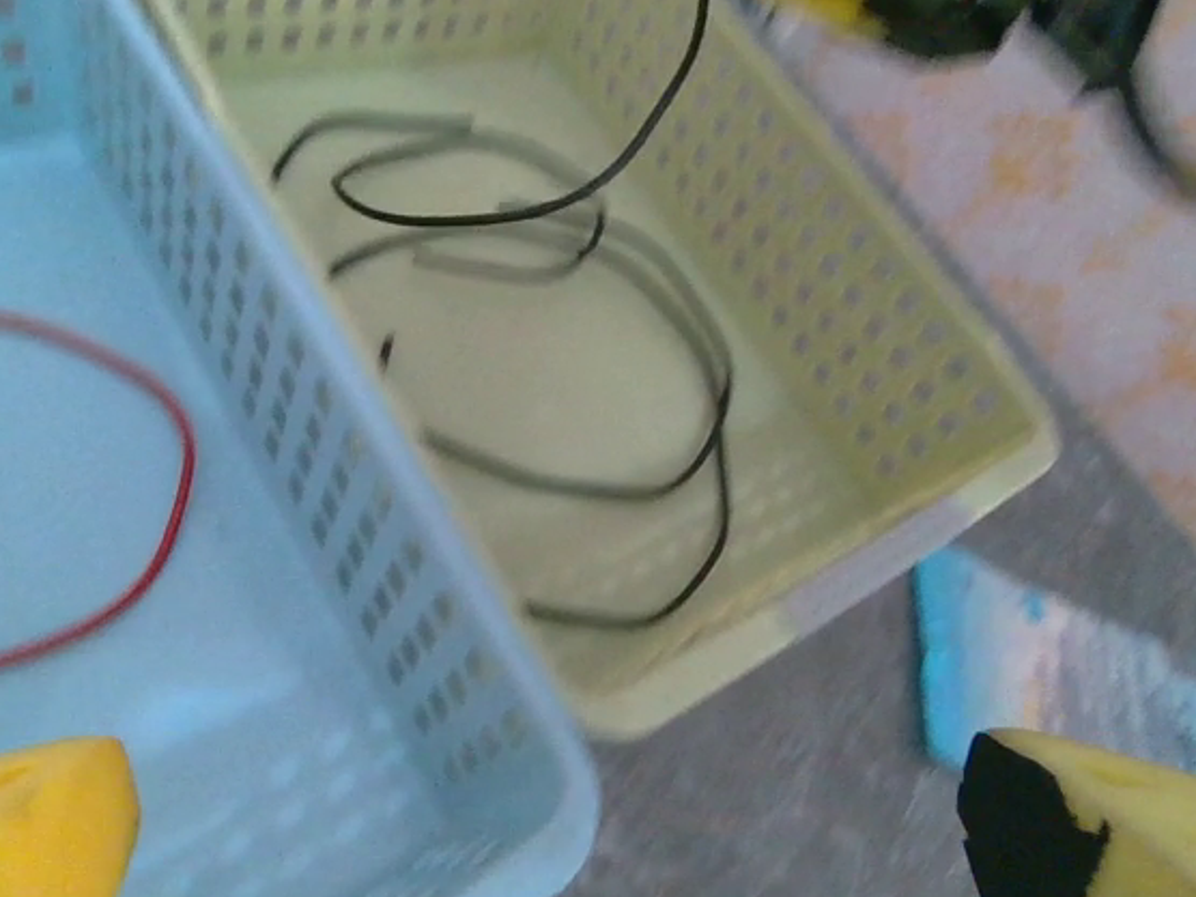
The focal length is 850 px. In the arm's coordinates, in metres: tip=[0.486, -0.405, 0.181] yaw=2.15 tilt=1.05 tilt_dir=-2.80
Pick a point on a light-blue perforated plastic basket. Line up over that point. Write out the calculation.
Light-blue perforated plastic basket: at (362, 766)
Going straight down, the gripper lands at: (326, 893)
Gap right in the image ≈ 0.006 m
Gap up in the image ≈ 0.031 m
Image right, in the arm's axes = (cos(yaw), sin(yaw)) = (cos(2.15), sin(2.15)) = (-0.547, 0.837)
Image up, in the arm's axes = (-sin(yaw), cos(yaw)) = (-0.837, -0.547)
Move = gap right × image right + gap up × image up = 0.006 × (-0.547, 0.837) + 0.031 × (-0.837, -0.547) = (-0.029, -0.012) m
Goal = tip + move = (0.486, -0.405) + (-0.029, -0.012) = (0.457, -0.417) m
Distance to move = √((-0.029)² + (-0.012)²) = 0.031 m
Lined up to begin with (within 0.02 m)? 0.031 ≥ 0.02, so no
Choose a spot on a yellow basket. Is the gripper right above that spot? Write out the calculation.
Yellow basket: at (889, 422)
Going straight down, the gripper lands at: (326, 893)
Gap right in the image ≈ 0.185 m
Gap up in the image ≈ 0.162 m
Image right, in the arm's axes = (cos(yaw), sin(yaw)) = (cos(2.15), sin(2.15)) = (-0.547, 0.837)
Image up, in the arm's axes = (-sin(yaw), cos(yaw)) = (-0.837, -0.547)
Move = gap right × image right + gap up × image up = 0.185 × (-0.547, 0.837) + 0.162 × (-0.837, -0.547) = (-0.237, 0.066) m
Goal = tip + move = (0.486, -0.405) + (-0.237, 0.066) = (0.249, -0.339) m
Distance to move = √((-0.237)² + 0.066²) = 0.246 m
Lined up (within 0.02 m)? 0.246 ≥ 0.02, so no
